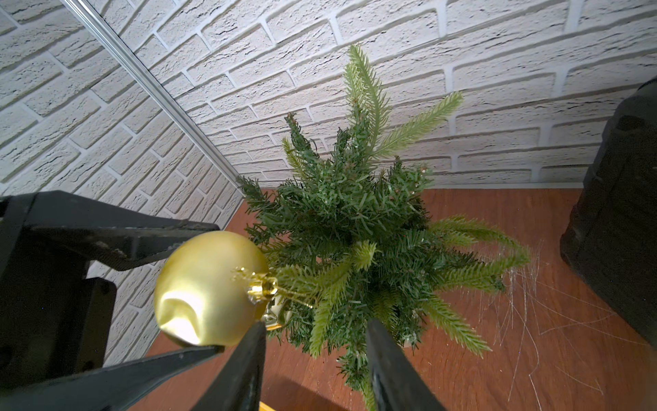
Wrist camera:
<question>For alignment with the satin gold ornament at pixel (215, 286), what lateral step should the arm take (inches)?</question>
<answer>Estimate: 1.8 inches left.</answer>
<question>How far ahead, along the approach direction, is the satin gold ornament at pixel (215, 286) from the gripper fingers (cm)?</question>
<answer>It's 1.5 centimetres.</answer>
